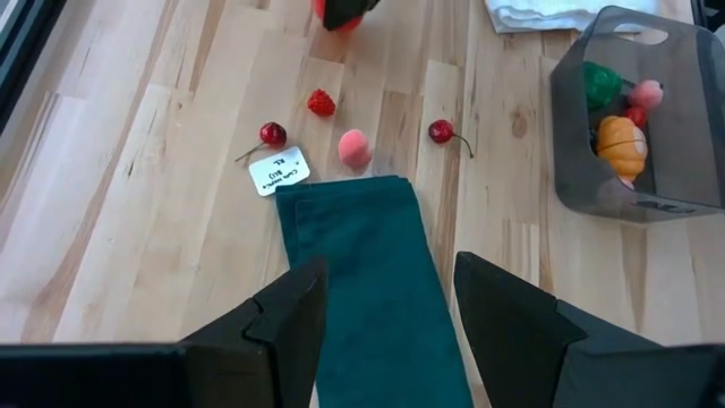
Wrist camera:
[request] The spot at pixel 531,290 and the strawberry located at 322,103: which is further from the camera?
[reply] The strawberry located at 322,103.
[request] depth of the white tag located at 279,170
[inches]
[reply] 13.3 inches.
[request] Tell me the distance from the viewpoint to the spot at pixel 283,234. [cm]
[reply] 30.8 centimeters.
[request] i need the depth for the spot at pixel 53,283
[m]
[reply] 0.285 meters.
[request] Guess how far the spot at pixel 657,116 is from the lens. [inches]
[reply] 16.6 inches.
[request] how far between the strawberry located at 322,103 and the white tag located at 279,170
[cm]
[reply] 7.6 centimeters.
